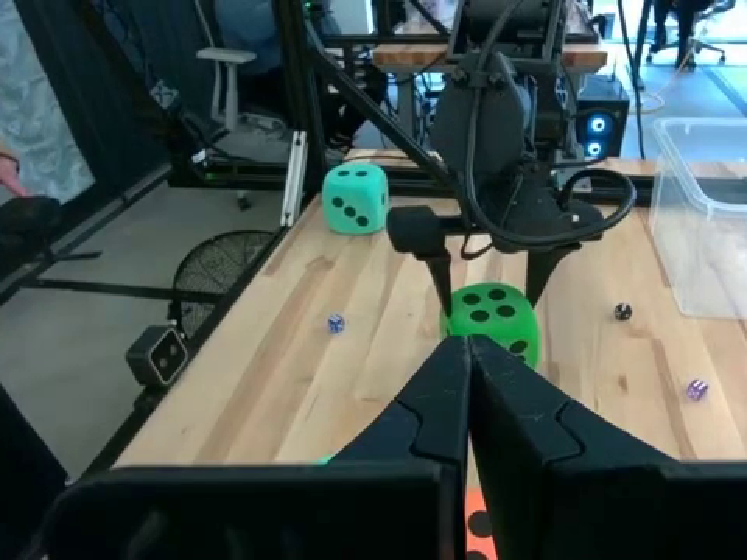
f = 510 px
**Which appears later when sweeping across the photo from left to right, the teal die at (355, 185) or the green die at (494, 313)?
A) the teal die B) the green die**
B

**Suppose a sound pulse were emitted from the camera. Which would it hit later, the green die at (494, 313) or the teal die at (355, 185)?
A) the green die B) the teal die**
B

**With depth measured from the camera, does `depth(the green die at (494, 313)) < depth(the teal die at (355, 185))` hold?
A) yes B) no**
A

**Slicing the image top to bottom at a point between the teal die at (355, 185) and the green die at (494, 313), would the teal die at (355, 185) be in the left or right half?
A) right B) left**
B

